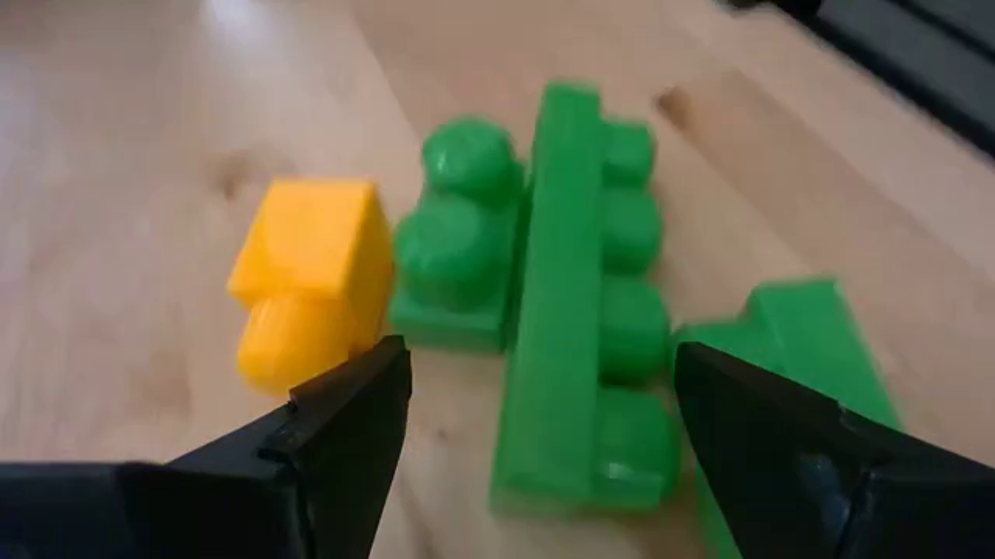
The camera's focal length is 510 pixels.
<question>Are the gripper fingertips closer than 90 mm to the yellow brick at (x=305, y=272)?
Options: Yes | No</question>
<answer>Yes</answer>
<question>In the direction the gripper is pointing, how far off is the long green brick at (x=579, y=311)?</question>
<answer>0.4 in</answer>
